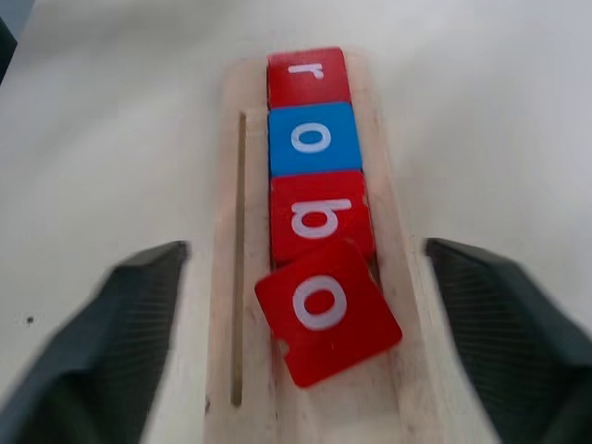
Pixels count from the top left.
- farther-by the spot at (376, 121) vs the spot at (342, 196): 2.6 centimetres
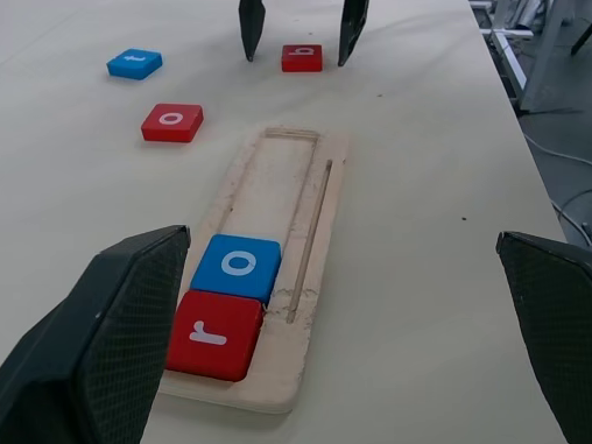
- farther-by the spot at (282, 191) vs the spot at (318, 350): 6.3 centimetres
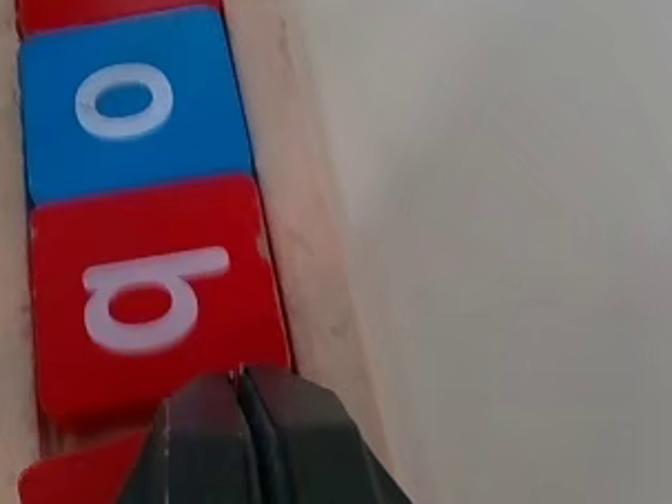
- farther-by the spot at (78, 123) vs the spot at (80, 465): 2.8 centimetres
